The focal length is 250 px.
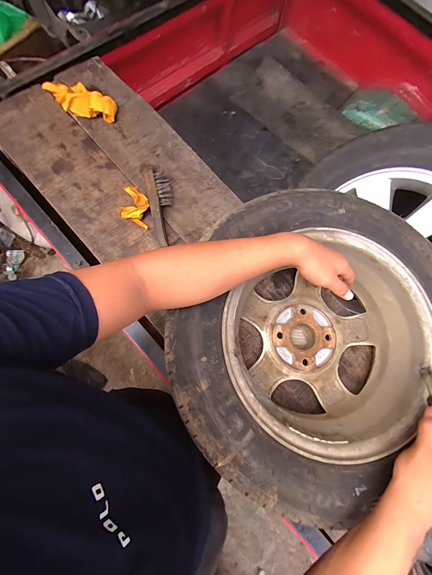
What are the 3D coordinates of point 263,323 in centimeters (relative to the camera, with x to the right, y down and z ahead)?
(9.5, 7.2, 51.3)

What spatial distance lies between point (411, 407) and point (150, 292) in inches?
16.80

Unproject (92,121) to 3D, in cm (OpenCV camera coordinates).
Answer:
(-29.7, -39.8, 60.6)

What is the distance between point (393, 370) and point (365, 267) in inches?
7.43

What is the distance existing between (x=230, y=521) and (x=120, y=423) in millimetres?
1315

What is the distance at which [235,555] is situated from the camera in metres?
1.098

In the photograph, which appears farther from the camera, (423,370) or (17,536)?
(423,370)

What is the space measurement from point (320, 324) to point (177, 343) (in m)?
0.315

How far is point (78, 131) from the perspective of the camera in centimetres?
59.8

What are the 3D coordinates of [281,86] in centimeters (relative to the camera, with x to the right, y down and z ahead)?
(27.7, -84.8, 106.7)

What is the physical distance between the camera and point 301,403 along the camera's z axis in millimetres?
508

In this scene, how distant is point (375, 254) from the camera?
1.450 ft

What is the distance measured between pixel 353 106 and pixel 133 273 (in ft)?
4.067

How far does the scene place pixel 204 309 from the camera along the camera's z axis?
0.370 metres

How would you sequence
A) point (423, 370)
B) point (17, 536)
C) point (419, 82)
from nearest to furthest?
1. point (17, 536)
2. point (423, 370)
3. point (419, 82)

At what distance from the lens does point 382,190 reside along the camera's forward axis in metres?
0.610

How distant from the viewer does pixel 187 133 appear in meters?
0.990

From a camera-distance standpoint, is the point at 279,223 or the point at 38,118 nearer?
the point at 279,223

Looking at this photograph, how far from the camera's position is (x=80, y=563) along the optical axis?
152 millimetres

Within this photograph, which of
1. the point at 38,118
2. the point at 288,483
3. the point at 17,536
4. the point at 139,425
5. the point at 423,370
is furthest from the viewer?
the point at 38,118

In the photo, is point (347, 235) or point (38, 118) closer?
point (347, 235)

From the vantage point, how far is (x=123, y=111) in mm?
618

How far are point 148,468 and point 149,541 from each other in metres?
0.062
